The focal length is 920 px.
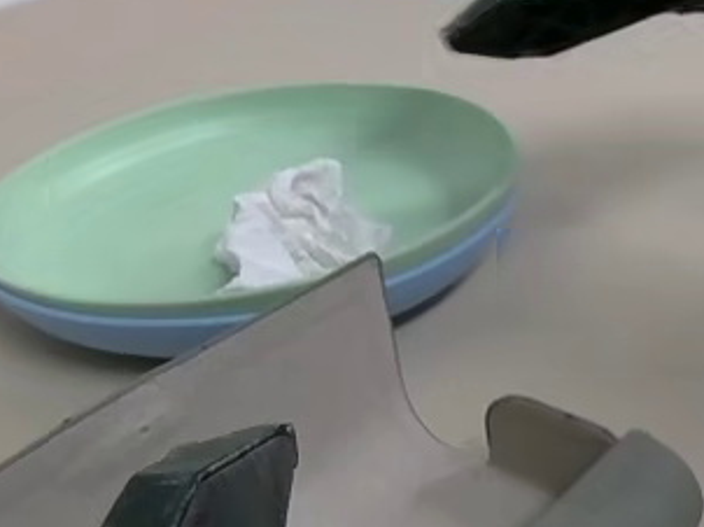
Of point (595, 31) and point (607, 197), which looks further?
point (607, 197)

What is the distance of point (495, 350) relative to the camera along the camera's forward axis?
0.887 ft

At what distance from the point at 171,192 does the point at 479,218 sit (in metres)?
0.141

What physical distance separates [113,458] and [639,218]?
0.718ft

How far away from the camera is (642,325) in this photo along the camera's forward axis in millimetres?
273

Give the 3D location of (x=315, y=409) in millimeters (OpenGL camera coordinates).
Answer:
(-8, -36, -226)

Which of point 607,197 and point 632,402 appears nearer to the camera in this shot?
point 632,402

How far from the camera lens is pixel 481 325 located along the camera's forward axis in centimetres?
28.2

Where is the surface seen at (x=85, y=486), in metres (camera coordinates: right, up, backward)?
(-0.051, -0.044, -0.185)

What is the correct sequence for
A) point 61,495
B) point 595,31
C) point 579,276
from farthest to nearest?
1. point 579,276
2. point 595,31
3. point 61,495

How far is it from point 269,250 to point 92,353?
0.063 meters

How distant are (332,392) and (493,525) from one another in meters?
0.051

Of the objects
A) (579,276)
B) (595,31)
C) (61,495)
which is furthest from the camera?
(579,276)

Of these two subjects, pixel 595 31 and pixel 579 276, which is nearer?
pixel 595 31

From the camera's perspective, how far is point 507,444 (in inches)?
8.53

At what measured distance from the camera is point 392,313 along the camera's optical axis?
286mm

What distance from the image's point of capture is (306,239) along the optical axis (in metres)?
0.292

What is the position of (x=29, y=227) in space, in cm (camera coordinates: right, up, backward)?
(-11.0, 1.2, -34.2)

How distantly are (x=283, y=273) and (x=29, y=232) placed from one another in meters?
0.108

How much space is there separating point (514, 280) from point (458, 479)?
0.099 metres

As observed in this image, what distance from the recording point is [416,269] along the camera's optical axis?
11.13 inches

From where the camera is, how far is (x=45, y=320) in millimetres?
280

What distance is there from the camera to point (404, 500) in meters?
0.220
